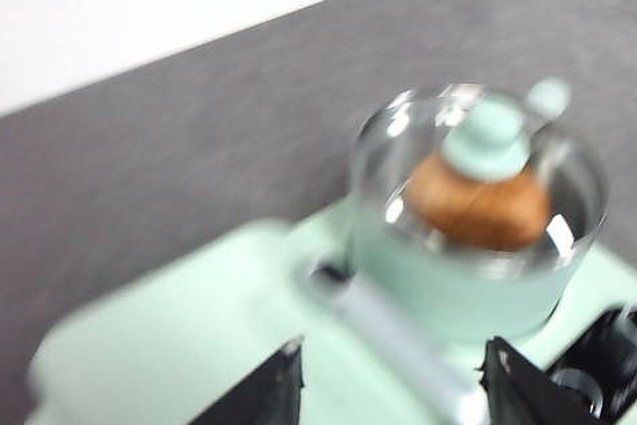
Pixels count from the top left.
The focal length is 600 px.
Operator: Project the fingertip-to-mint-green knob at [487, 147] vector onto the approach axis: how long is it?
Robot: 9.0 inches
Operator: Compute the lateral displacement of the mint-green knob at [487, 147] from the center of the fingertips.
Robot: right: 2.0 inches
